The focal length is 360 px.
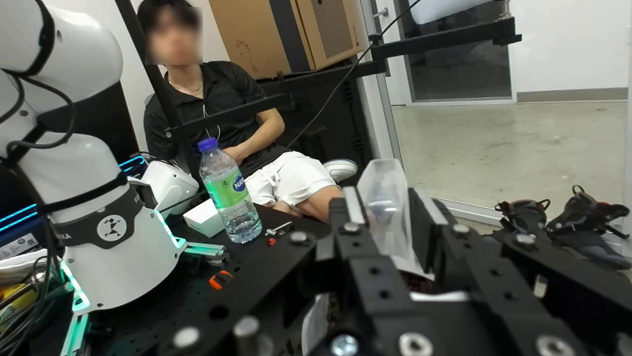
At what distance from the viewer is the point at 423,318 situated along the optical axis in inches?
3.21

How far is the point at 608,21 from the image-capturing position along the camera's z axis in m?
2.292

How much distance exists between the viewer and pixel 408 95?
3885mm

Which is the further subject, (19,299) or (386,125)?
(386,125)

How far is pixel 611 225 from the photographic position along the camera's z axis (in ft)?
4.714

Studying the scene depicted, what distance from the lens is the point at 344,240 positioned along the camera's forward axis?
0.124 meters

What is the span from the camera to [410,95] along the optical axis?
3866 mm

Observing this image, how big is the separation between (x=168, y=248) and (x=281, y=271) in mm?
520

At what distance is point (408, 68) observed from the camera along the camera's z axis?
12.318 feet

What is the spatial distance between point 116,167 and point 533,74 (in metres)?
3.030

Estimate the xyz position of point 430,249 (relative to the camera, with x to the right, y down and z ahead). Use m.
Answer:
(0.045, 0.028, 0.140)

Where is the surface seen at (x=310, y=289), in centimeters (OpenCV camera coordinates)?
(-0.2, 3.7, 12.1)

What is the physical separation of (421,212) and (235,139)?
1350mm

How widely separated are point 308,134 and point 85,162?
3.775 feet

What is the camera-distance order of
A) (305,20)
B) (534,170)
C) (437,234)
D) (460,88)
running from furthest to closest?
(460,88) > (534,170) > (305,20) > (437,234)

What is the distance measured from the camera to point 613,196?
1726 mm

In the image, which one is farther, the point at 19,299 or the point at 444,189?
the point at 444,189

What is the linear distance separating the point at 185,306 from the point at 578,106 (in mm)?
3110

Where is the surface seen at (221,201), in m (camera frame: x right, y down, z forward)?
(-0.163, 0.042, 0.630)

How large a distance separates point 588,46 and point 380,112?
1.553 m

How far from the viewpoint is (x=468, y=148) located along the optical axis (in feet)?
8.657

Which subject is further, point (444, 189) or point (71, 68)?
point (444, 189)

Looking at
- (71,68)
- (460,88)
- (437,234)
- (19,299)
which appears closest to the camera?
(437,234)
